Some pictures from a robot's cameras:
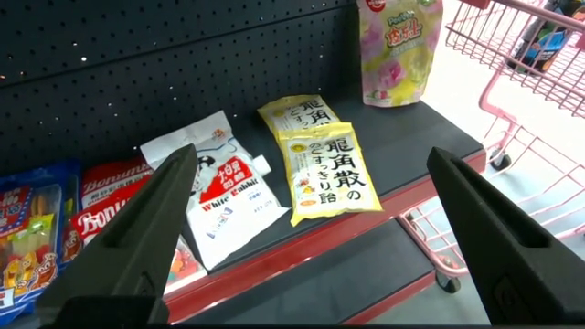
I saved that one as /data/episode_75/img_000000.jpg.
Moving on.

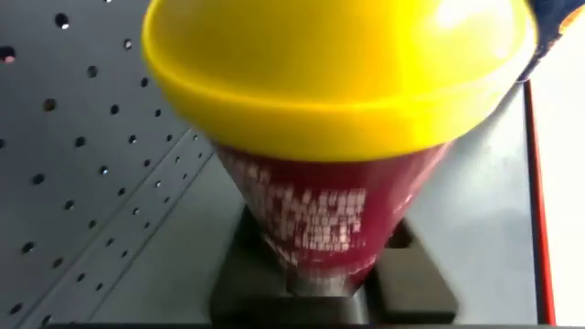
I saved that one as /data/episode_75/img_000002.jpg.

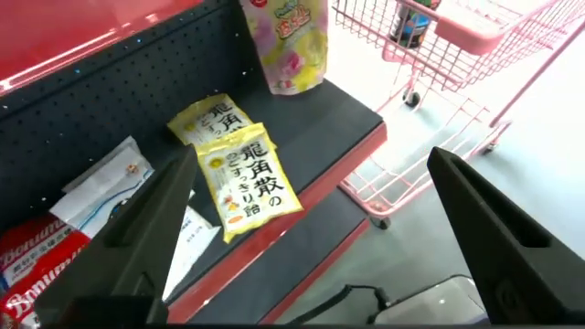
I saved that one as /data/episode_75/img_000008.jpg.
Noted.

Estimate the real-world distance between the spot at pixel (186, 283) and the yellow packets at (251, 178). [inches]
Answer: about 7 inches
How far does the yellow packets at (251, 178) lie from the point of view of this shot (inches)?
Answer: about 20 inches
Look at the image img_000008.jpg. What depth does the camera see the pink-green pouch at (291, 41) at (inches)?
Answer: about 22 inches
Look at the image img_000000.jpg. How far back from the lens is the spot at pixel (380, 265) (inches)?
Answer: about 32 inches
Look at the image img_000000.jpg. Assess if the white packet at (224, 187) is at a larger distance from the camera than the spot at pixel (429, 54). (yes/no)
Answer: no
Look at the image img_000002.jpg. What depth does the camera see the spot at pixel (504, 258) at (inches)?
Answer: about 9 inches
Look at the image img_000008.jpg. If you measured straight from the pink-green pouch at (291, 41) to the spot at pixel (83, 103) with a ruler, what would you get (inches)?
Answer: about 14 inches
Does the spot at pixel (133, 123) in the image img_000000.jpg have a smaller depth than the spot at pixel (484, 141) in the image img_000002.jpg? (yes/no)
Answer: no
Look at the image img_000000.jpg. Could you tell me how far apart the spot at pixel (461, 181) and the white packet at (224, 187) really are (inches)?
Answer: about 14 inches
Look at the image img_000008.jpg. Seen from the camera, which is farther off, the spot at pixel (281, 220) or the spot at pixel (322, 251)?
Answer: the spot at pixel (322, 251)
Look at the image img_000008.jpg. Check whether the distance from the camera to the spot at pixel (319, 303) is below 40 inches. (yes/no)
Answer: yes
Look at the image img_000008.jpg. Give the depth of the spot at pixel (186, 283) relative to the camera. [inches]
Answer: about 17 inches
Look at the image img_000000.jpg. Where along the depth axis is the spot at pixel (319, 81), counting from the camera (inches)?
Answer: about 25 inches
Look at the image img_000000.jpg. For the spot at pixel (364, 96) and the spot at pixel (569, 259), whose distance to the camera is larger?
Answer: the spot at pixel (364, 96)
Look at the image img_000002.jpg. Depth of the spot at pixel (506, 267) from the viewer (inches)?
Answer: about 9 inches
